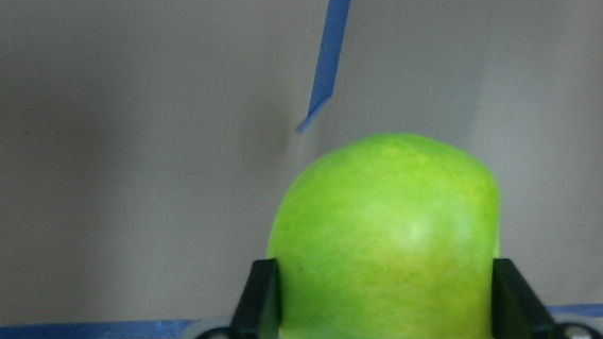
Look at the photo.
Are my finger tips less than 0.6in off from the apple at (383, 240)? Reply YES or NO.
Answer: NO
